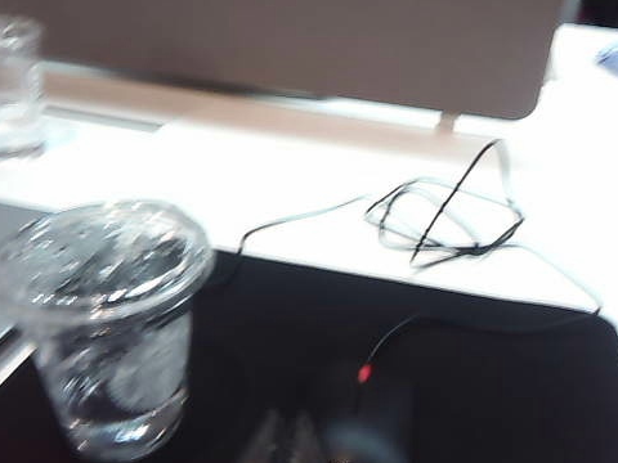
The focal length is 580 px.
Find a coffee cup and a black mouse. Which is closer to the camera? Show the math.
Coffee cup: at (107, 328), depth: about 24.0 cm
Black mouse: at (365, 437), depth: about 28.1 cm
Comparison: 24.0 < 28.1
Closer to the camera: coffee cup
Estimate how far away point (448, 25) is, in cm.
66.3
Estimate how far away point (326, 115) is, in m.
0.76
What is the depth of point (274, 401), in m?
0.34
